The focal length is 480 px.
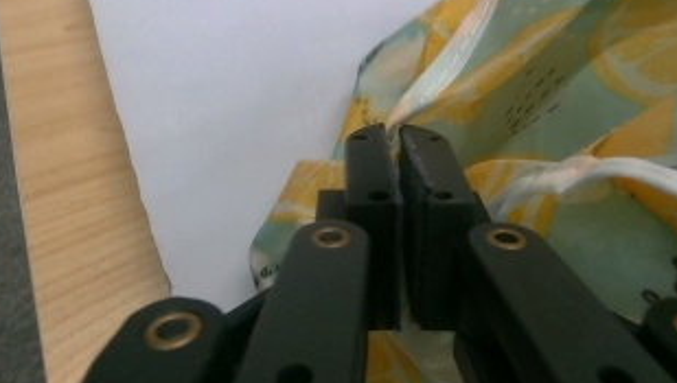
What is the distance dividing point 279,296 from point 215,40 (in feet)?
0.52

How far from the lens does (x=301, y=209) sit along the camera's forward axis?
0.12 meters

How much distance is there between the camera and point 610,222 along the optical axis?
8.2 cm

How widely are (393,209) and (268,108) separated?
0.11 meters

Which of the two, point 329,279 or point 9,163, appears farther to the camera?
point 9,163

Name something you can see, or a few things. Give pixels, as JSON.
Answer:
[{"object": "cloth", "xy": [662, 57]}]

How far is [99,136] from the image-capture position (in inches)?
7.41

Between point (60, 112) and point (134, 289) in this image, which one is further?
point (60, 112)

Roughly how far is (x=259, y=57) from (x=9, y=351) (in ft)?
2.55

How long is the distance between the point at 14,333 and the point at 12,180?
0.28 meters

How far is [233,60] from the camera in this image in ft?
0.62

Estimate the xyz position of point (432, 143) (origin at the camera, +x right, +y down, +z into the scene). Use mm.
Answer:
(21, -11, 106)

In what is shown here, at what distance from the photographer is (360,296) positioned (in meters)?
0.06

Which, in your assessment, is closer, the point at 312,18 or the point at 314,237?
the point at 314,237

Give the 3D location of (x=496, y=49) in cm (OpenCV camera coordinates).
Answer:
(4.3, -3.9, 12.7)

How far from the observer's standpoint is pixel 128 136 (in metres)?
0.17

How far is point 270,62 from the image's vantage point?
19.0cm

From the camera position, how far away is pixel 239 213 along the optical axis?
160 mm
